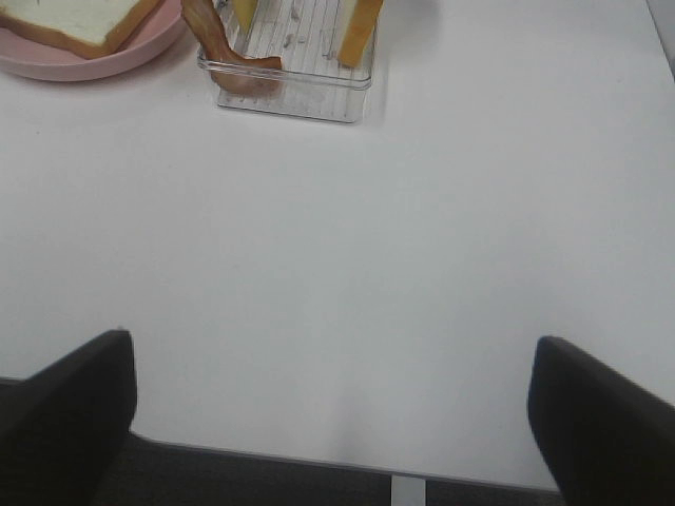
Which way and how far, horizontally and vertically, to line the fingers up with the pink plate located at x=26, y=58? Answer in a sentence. It needs 24.6 cm to the left and 5.1 cm up.
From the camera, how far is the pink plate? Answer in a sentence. That's 43.4 cm.
